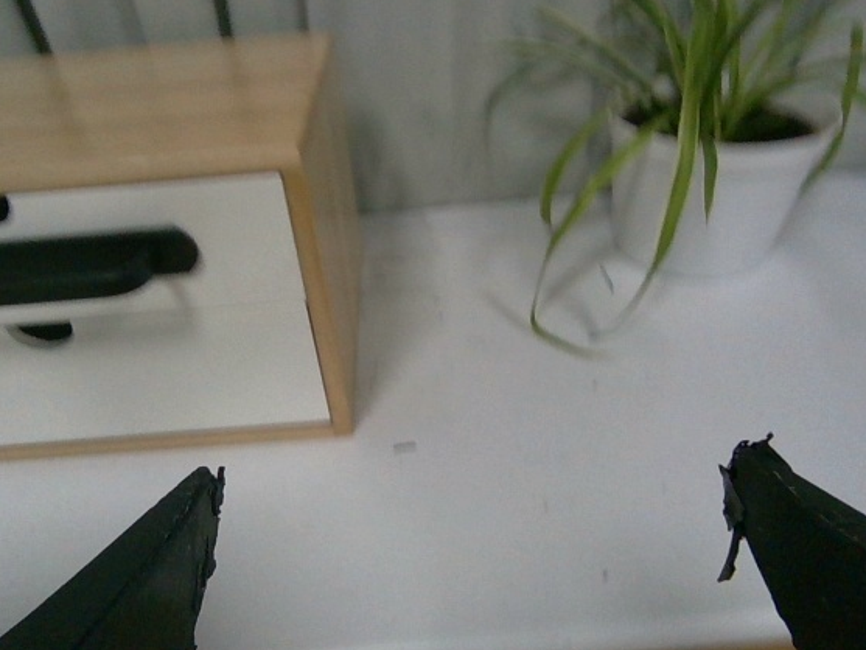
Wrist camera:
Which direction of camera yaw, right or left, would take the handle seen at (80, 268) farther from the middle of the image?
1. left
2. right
2
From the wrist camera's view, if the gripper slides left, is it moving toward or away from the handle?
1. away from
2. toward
2
